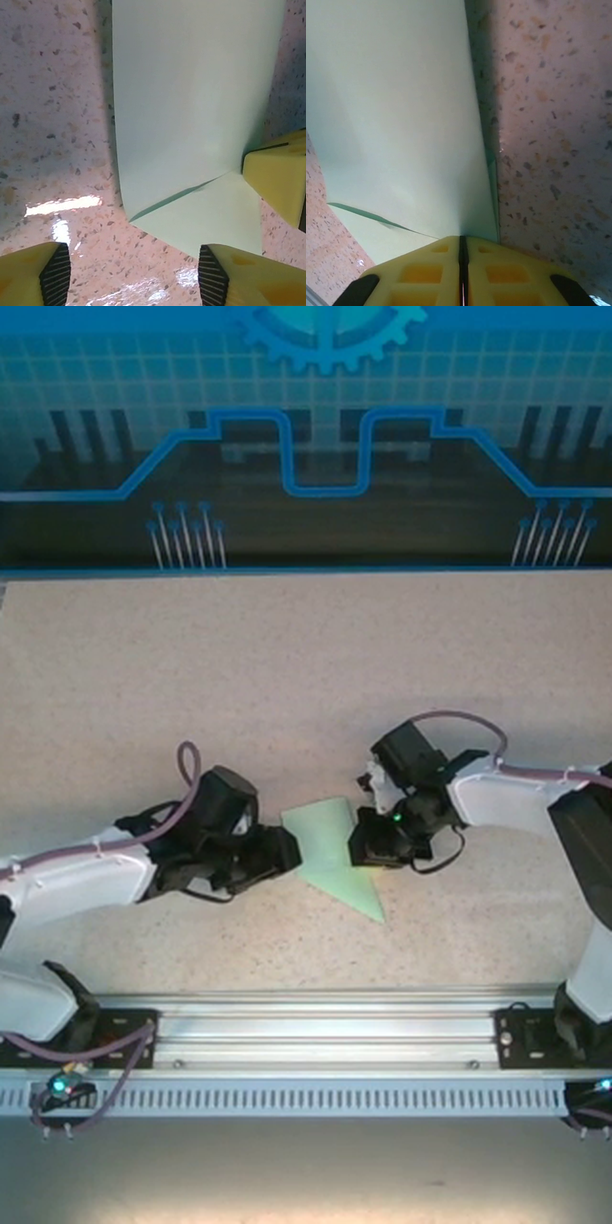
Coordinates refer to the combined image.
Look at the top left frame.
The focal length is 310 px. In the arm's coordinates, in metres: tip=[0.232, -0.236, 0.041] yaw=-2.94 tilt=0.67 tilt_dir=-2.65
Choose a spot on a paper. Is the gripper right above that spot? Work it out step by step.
Paper: at (194, 70)
Where the gripper would land: (82, 212)
Offset right in the picture ≈ 0.055 m
Offset up in the picture ≈ 0.050 m
Picture right, in the arm's axes = (cos(yaw), sin(yaw)) = (cos(-2.94), sin(-2.94)) = (-0.980, -0.200)
Picture up, in the arm's axes = (-sin(yaw), cos(yaw)) = (0.200, -0.980)
Move = offset right · picture right + offset up · picture up = 0.055 · (-0.980, -0.200) + 0.050 · (0.200, -0.980) = (-0.044, -0.060) m
Goal = tip + move = (0.232, -0.236) + (-0.044, -0.060) = (0.188, -0.296) m
Distance to move = √((-0.044)² + (-0.060)²) = 0.074 m
Lined up (within 0.02 m)? 0.074 ≥ 0.02, so no
